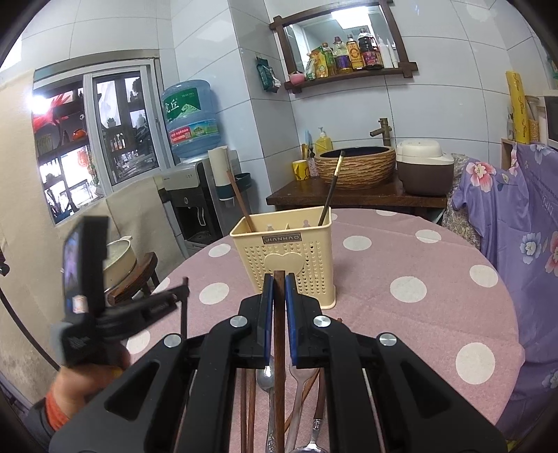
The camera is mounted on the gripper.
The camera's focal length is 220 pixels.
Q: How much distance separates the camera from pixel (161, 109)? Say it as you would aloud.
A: ninety-seven centimetres
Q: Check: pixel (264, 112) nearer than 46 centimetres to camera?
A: no
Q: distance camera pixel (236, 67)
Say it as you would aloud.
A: eighty-two centimetres
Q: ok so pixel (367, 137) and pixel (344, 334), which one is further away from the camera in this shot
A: pixel (367, 137)
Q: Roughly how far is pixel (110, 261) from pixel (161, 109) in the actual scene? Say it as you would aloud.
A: eighty-eight centimetres
